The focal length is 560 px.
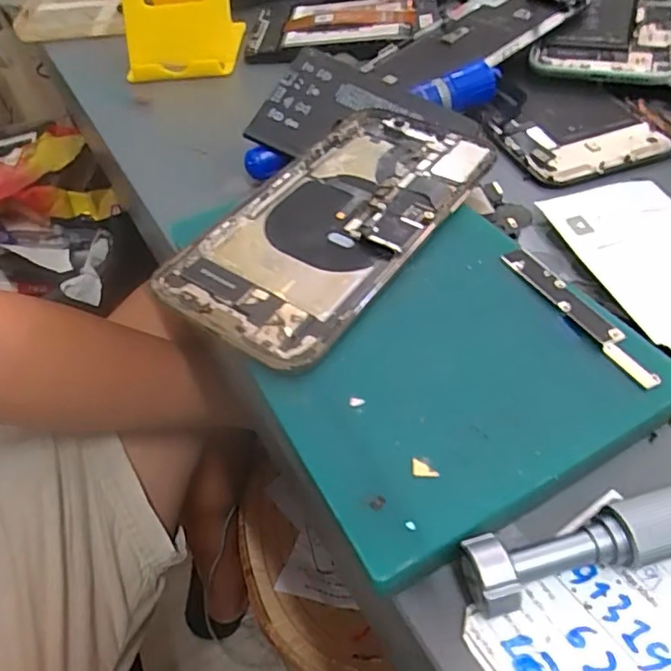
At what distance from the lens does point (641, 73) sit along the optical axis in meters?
0.29

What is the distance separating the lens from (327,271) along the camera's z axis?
0.655 feet

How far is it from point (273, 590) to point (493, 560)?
528 mm

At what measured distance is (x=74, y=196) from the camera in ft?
2.90

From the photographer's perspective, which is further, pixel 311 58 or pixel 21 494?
pixel 21 494

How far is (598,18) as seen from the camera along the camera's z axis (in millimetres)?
315

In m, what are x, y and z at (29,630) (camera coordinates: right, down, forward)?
(-0.192, 0.185, 0.352)

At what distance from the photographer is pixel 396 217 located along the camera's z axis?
0.21 m

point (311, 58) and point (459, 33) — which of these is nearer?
point (311, 58)

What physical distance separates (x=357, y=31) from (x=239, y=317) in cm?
26.8

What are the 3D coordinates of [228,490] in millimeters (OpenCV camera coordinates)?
(-126, 183, 659)

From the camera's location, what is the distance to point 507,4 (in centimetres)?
33.6

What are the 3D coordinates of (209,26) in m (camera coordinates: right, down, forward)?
(-0.088, -0.216, 0.391)

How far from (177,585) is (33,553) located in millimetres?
518

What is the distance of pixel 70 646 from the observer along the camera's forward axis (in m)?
0.36

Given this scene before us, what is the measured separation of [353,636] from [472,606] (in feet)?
1.49

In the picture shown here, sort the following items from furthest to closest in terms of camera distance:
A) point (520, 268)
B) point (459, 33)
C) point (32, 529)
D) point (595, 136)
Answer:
point (32, 529)
point (459, 33)
point (595, 136)
point (520, 268)

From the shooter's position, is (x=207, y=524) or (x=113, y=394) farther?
(x=207, y=524)

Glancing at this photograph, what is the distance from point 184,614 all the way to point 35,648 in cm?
53.2

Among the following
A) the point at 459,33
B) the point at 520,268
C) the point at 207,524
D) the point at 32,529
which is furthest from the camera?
the point at 207,524

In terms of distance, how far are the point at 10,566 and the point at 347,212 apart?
13.23 inches

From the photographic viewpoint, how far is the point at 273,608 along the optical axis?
583 mm

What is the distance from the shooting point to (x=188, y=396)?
0.43m
